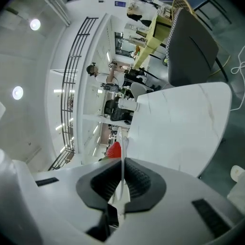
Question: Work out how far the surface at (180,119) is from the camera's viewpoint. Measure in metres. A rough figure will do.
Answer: 0.2 m.

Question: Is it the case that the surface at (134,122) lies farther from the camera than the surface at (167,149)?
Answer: Yep.

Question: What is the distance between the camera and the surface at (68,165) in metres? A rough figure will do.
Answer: 1.6 m.

